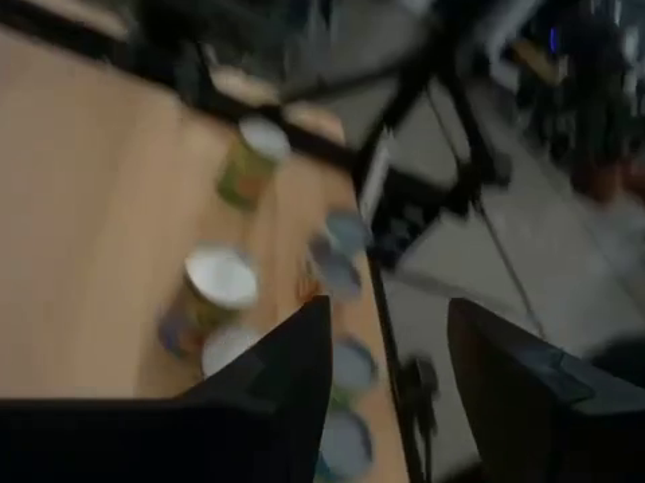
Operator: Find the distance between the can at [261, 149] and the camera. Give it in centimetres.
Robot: 53.0 cm
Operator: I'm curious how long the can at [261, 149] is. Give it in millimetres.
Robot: 117 mm
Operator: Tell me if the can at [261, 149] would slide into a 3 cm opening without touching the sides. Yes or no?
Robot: No
